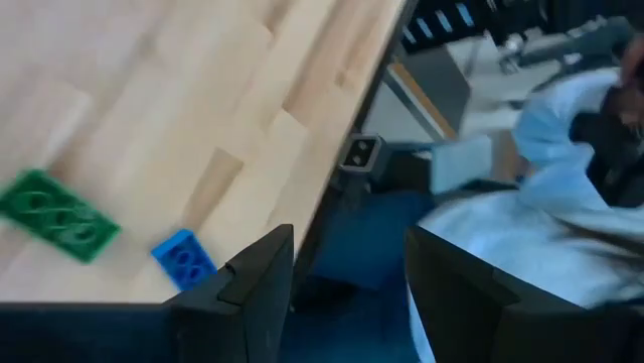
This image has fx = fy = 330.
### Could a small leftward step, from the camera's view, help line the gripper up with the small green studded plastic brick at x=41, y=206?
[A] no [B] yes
B

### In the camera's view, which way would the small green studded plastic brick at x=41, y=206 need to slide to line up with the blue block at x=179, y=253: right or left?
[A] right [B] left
A

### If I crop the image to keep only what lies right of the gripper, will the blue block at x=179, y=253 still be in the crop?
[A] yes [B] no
B

